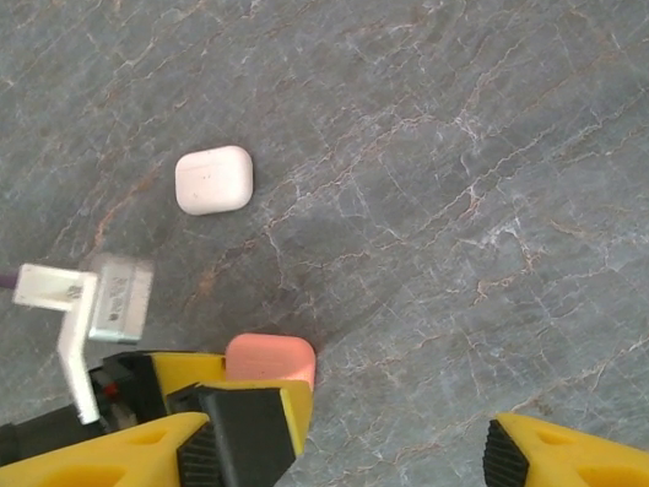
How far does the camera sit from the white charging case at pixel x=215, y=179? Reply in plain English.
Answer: The camera is separated from the white charging case at pixel x=215, y=179 by 0.333 metres.
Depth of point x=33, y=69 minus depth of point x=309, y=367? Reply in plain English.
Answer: How much farther point x=33, y=69 is than point x=309, y=367 from the camera: 0.152 metres.
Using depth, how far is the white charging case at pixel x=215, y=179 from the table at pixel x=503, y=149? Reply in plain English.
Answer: A straight line from the white charging case at pixel x=215, y=179 to the table at pixel x=503, y=149 would be 0.189 metres long.
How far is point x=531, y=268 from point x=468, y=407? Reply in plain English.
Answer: distance from point x=531, y=268 to point x=468, y=407 is roughly 0.089 metres
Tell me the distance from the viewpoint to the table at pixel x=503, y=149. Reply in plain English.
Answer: The estimated depth of the table at pixel x=503, y=149 from the camera is 0.280 metres.
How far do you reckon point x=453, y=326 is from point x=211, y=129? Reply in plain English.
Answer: Measured in 3D, the distance from point x=453, y=326 to point x=211, y=129 is 0.226 metres.
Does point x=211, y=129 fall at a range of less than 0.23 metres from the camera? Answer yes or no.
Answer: no
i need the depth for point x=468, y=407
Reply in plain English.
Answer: Point x=468, y=407 is at a depth of 0.272 metres.
